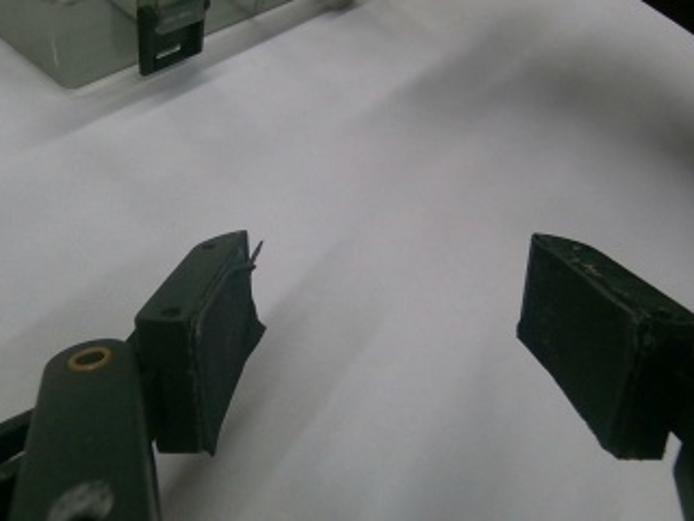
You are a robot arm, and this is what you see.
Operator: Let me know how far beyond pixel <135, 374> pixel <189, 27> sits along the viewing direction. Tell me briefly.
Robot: Close to 10.0 centimetres.
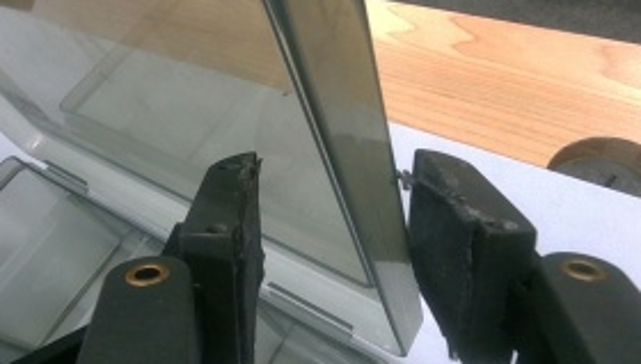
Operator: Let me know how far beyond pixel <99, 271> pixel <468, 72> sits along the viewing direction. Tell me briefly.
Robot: Close to 4.8 centimetres.
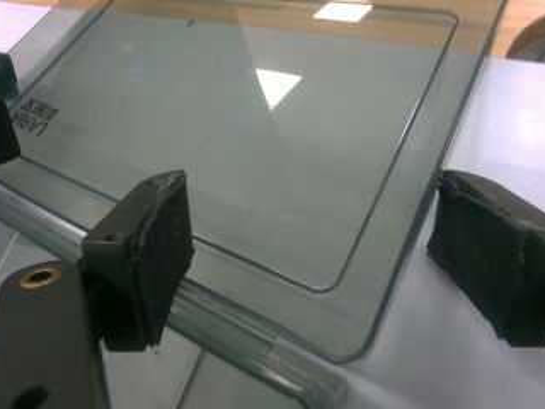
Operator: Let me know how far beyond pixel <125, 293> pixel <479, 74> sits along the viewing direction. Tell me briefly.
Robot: Close to 4.8 centimetres.
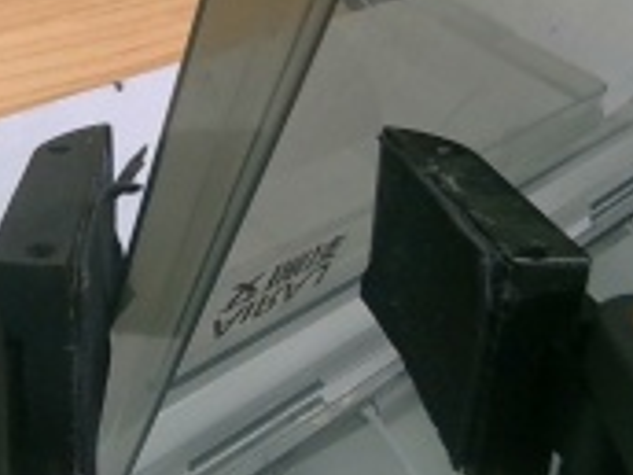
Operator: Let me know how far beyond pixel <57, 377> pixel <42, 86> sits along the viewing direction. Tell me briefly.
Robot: Close to 15.7 centimetres.
